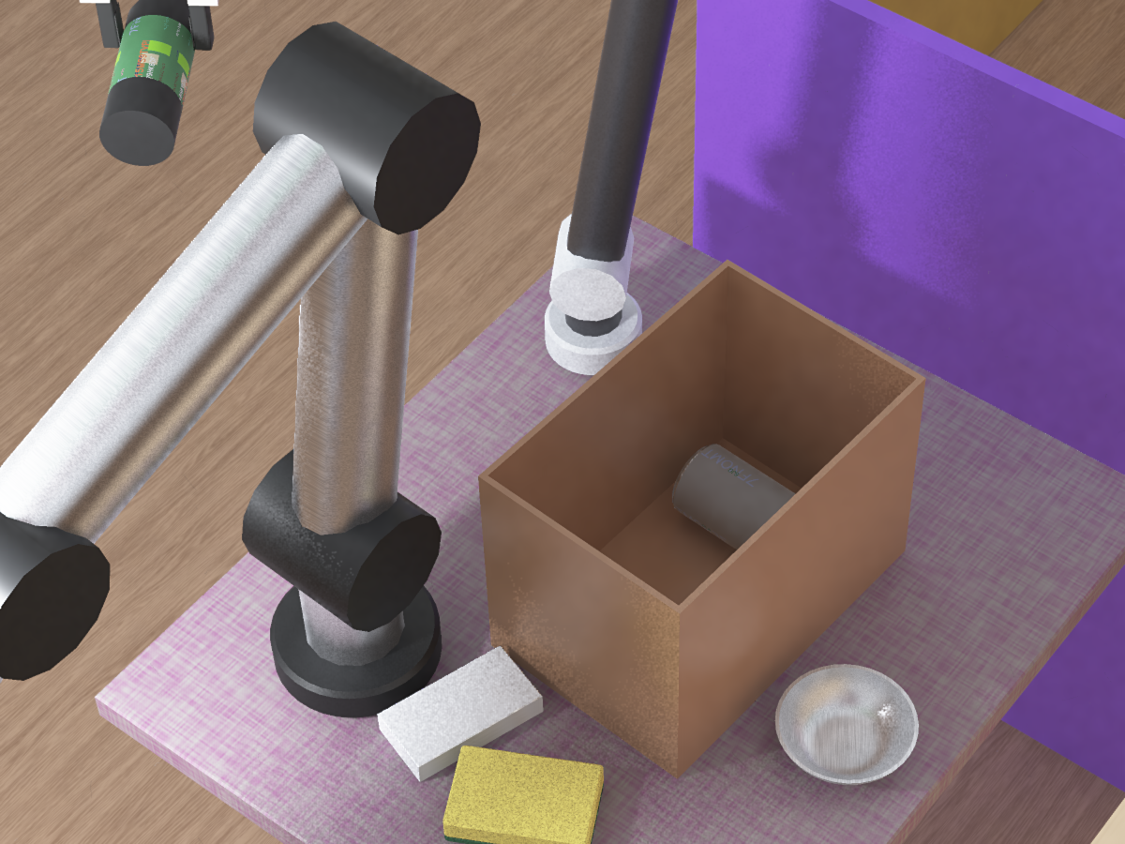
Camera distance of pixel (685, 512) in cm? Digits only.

222

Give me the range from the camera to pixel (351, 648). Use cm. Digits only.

210

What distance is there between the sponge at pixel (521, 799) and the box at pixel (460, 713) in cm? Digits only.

10

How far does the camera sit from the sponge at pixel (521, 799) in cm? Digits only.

204

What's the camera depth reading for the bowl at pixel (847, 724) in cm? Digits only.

211

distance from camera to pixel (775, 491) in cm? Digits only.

218

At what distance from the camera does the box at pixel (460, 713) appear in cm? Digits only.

210

